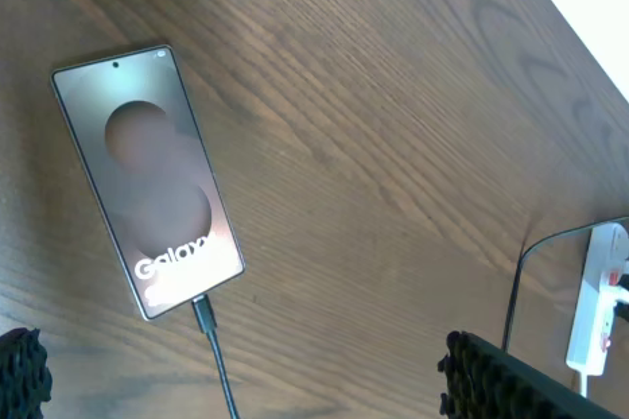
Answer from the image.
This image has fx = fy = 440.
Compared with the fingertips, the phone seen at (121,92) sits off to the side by 8.1 centimeters to the left.
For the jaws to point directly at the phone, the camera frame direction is up.
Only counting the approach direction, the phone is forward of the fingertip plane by 19.7 centimeters.
